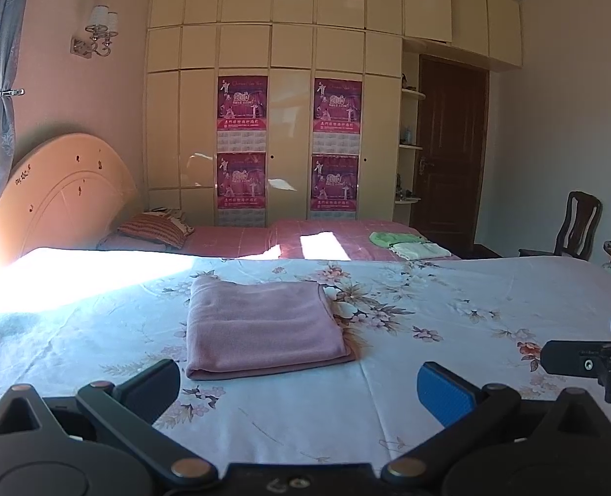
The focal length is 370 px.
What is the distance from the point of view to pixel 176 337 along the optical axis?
562 mm

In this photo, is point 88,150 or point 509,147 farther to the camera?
point 509,147

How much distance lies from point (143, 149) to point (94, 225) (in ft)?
3.670

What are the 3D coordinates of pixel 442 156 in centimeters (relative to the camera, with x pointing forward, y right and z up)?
(344.8, 138.0, 94.2)

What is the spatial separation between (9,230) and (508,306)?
4.982ft

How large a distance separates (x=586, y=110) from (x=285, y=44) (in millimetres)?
2428

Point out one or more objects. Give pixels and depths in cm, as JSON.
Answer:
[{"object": "floral bedsheet", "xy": [457, 317], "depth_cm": 66.0}, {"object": "wooden chair", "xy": [577, 229], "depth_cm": 228.2}, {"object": "pink cloth", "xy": [263, 327], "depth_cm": 56.3}, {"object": "pink cover", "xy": [261, 239], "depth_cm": 218.3}, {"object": "striped pillow", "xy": [155, 229], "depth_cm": 195.5}]

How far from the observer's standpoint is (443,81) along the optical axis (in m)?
3.211

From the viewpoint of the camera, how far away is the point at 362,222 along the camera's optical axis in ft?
8.180

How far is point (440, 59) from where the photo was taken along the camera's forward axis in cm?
313.2

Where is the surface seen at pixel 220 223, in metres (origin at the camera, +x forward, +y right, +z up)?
(2.910, -0.685, 0.200)

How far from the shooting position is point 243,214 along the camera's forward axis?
9.564 feet

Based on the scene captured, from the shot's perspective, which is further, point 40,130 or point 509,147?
point 509,147

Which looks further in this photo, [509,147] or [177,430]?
[509,147]

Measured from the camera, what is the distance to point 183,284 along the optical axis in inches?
30.02

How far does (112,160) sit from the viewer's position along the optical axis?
75.57 inches

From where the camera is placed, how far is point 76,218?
1507mm

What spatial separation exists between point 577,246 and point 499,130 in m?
1.599
